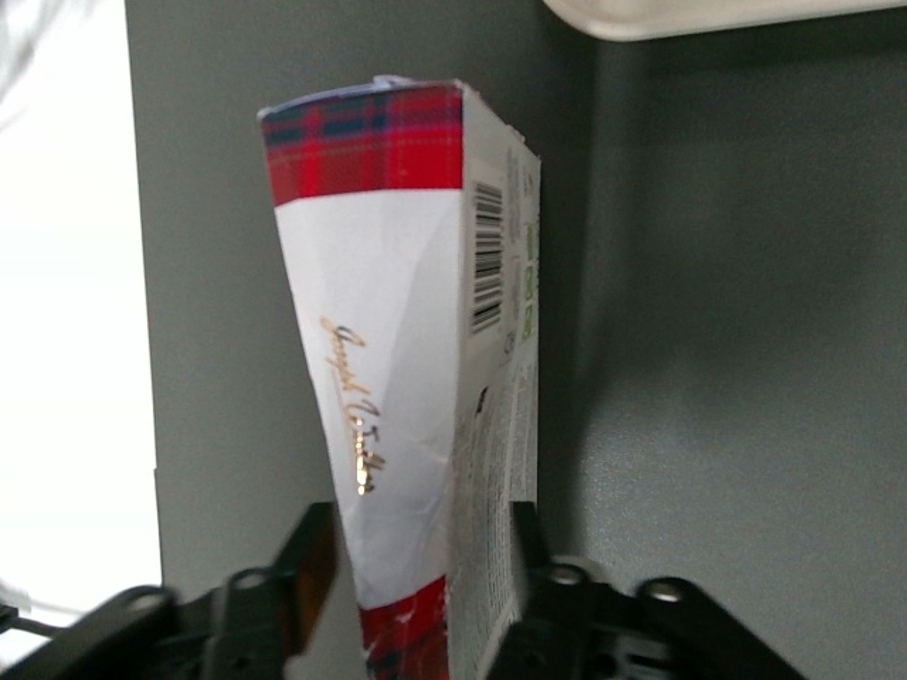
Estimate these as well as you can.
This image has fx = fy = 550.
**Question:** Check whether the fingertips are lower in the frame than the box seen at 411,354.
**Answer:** Yes.

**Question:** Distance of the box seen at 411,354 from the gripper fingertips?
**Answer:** 86 mm from the fingertips.

